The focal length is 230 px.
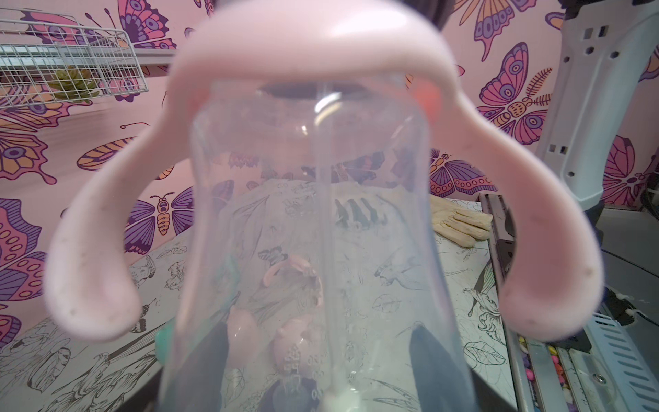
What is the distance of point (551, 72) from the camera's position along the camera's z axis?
0.470m

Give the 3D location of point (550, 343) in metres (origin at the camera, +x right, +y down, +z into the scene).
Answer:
(0.294, 0.168, 0.293)

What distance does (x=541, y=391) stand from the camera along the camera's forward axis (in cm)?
25.5

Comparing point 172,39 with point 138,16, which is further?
point 172,39

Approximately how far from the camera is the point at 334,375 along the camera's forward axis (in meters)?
0.065

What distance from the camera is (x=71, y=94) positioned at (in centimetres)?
42.0

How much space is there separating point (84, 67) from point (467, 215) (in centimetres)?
84.2

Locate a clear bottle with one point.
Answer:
[314,214]

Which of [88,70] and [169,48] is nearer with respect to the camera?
[88,70]

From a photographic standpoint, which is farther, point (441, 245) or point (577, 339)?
point (441, 245)

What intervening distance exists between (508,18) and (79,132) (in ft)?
2.922

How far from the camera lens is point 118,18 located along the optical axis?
0.501m

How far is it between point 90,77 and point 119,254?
582mm

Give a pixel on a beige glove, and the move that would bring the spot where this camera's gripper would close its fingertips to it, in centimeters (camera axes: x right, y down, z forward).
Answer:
(459, 224), offset (31.2, -0.3, 41.5)

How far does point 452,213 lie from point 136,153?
0.611 meters

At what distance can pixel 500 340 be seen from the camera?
12.00 inches

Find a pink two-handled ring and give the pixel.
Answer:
(321,46)

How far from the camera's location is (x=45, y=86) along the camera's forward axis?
41.7 centimetres

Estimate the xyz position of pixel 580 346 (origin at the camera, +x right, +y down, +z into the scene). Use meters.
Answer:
(0.320, 0.165, 0.282)

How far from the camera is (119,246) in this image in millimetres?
65
